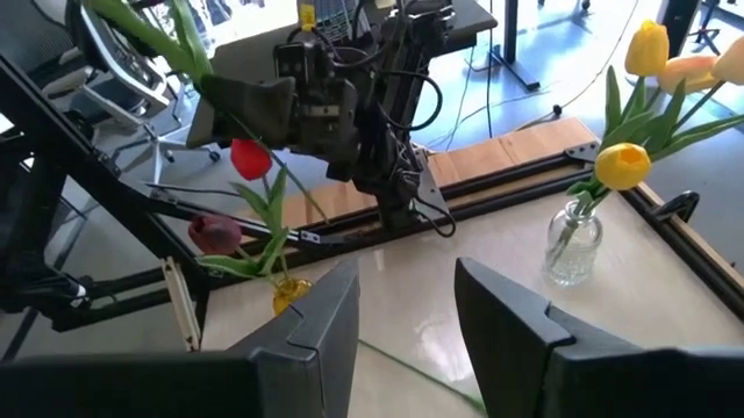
If a tool sweeps the red tulip at pixel [249, 156] leftward in the camera image, does the red tulip at pixel [249, 156] get closer to the long leaf at pixel [610, 83]?
Answer: No
If a detector's box slid from the red tulip at pixel [249, 156] onto the long leaf at pixel [610, 83] by mistake, did it slide left or right?
Answer: Right
Turn the image a quarter turn anticlockwise: which of the green stem at pixel [719, 85] or the red tulip at pixel [249, 156] is then nearer the right-hand edge?
Answer: The red tulip
Sweeping your gaze up the frame from its lower edge, which would you notice first, the green stem at pixel [719, 85] or the red tulip at pixel [249, 156]?
Answer: The red tulip
